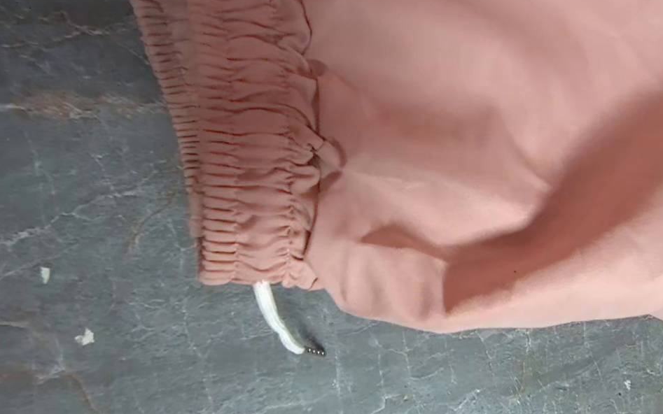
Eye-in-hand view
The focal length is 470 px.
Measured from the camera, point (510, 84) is 0.223 m away.
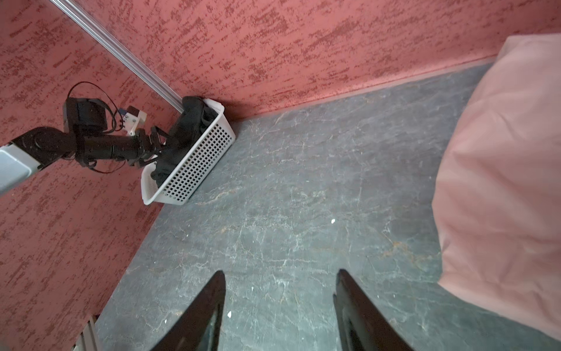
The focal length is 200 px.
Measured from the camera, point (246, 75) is 0.567 m away.
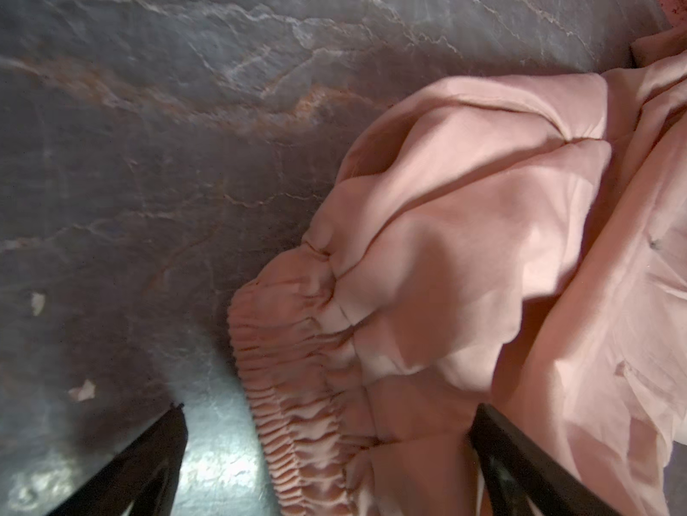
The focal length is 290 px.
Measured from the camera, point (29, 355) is 0.082 m away.
